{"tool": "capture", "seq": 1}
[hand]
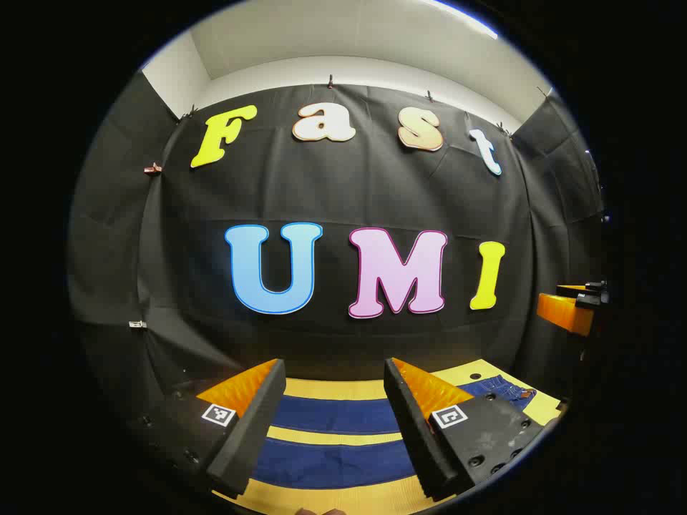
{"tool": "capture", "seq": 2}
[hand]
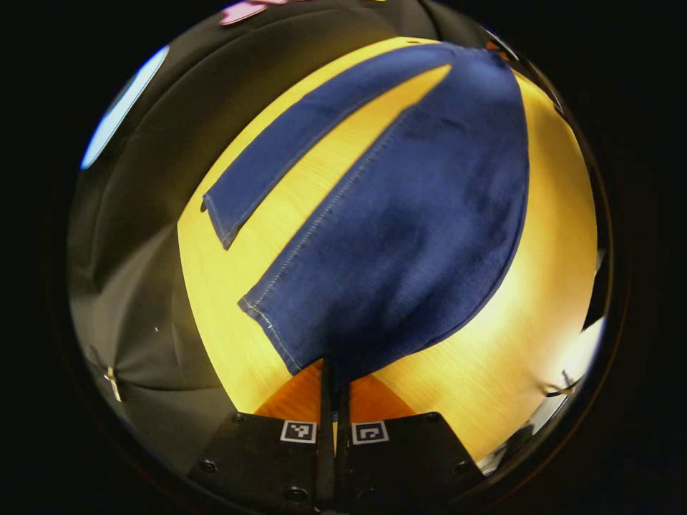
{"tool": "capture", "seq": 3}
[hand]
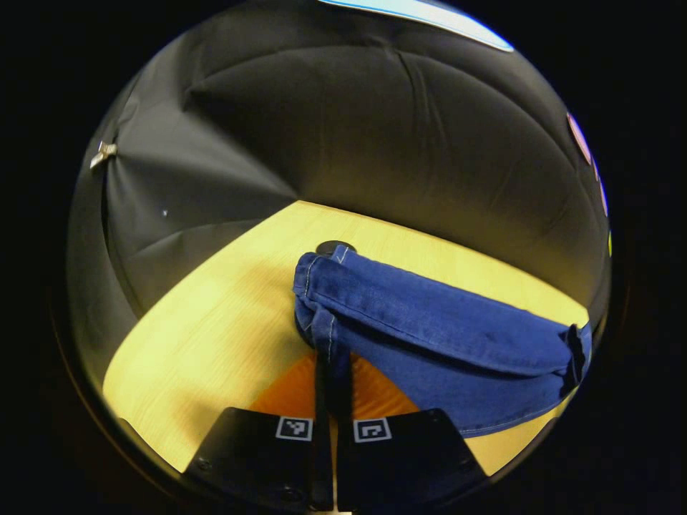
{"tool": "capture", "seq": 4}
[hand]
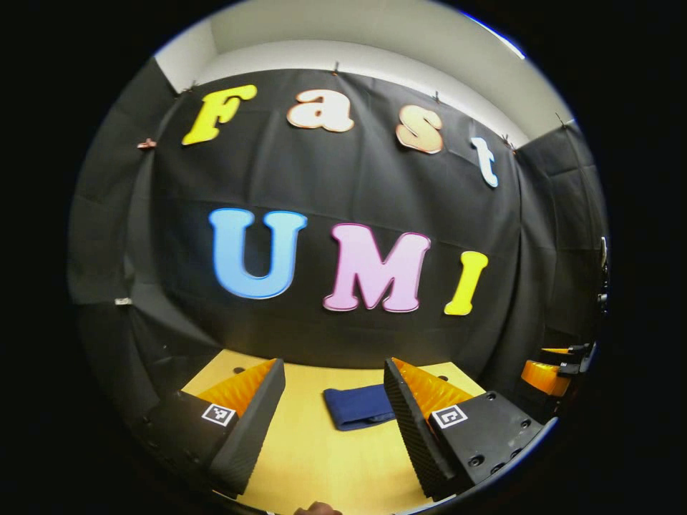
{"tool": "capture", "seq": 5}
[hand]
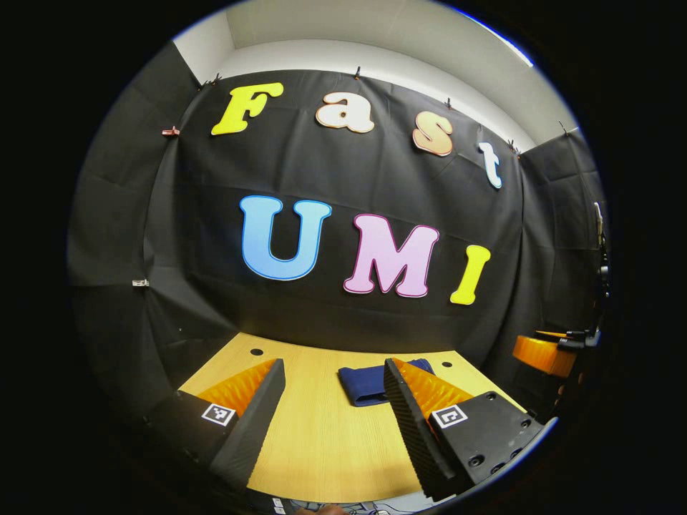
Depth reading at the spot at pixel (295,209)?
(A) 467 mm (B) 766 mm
(B)
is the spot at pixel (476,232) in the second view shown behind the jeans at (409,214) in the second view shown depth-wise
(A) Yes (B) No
(B)
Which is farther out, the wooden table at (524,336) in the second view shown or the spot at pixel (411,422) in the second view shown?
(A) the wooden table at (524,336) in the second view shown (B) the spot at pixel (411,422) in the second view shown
(A)
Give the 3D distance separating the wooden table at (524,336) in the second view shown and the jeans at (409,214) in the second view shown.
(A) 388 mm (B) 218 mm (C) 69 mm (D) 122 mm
(D)
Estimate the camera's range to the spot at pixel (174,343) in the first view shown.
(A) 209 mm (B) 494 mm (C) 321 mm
(B)
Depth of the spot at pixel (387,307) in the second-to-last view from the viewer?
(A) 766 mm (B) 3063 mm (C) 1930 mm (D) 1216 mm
(A)
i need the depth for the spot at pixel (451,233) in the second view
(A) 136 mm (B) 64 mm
(A)
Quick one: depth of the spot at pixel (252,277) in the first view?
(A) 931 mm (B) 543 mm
(B)
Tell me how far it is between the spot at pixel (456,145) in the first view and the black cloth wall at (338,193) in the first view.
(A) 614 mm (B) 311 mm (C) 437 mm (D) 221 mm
(C)
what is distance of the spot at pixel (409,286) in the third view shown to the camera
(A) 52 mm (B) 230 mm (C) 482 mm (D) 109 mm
(B)
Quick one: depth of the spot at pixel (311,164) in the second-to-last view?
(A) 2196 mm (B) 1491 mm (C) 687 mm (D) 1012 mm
(C)
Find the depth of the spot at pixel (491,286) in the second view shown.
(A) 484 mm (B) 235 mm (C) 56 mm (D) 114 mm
(D)
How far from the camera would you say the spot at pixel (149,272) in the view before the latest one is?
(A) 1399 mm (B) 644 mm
(B)
